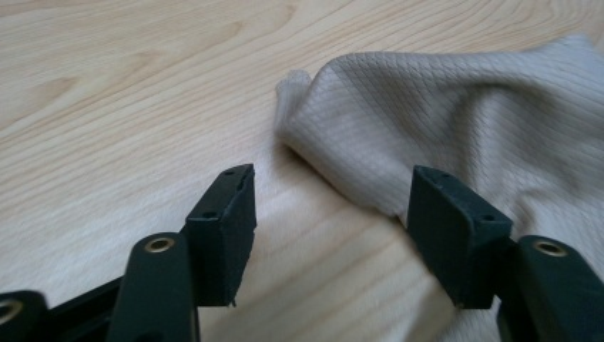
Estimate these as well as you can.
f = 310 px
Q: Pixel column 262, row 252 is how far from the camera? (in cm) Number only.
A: 11.4
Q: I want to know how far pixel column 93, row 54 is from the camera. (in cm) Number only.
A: 14.3
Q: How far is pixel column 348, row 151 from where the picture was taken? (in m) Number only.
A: 0.097
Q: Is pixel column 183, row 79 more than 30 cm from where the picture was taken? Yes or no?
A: No
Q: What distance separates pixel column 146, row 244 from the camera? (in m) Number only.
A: 0.066
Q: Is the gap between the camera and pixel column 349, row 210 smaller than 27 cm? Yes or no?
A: Yes
